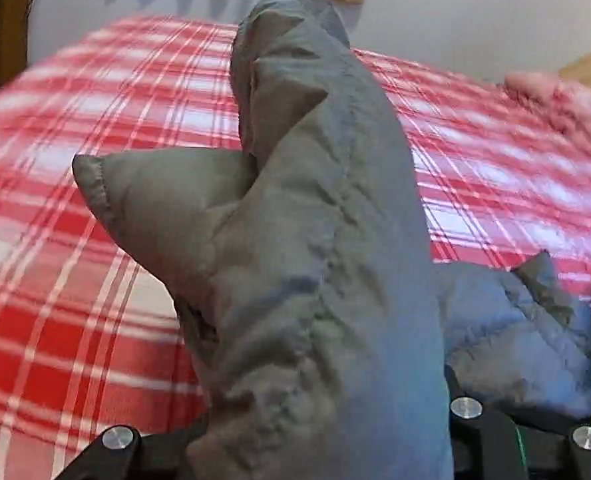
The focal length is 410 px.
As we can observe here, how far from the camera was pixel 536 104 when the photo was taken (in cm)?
106.6

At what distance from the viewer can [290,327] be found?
0.075 metres

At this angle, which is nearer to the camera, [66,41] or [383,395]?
[383,395]

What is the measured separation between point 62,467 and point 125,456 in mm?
166

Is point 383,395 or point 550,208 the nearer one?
point 383,395

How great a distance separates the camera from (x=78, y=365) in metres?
0.223

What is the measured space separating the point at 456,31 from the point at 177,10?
1390 mm

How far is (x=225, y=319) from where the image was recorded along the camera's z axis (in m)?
0.080

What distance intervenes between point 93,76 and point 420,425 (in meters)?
0.724

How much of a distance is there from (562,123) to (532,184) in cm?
56.6

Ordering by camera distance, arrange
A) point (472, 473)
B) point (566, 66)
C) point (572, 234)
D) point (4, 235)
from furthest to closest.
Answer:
point (566, 66)
point (572, 234)
point (4, 235)
point (472, 473)

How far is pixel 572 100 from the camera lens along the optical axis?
0.953 meters

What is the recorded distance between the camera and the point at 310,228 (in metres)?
0.084

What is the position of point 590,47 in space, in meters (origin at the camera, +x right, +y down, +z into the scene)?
(1.287, -0.859, 1.314)

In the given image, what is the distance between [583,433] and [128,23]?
1.222 meters

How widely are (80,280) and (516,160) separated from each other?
0.727 meters

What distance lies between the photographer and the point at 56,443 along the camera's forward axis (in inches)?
7.10

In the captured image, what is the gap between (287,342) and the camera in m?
0.074

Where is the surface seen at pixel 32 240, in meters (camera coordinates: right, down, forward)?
(-0.226, 0.003, 0.297)

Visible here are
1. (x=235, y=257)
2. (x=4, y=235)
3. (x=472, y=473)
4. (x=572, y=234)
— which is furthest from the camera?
(x=572, y=234)

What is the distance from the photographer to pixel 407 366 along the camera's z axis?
0.073 meters

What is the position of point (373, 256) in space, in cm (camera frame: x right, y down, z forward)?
(1.6, 0.3, 8.2)

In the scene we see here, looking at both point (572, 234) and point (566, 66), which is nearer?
point (572, 234)
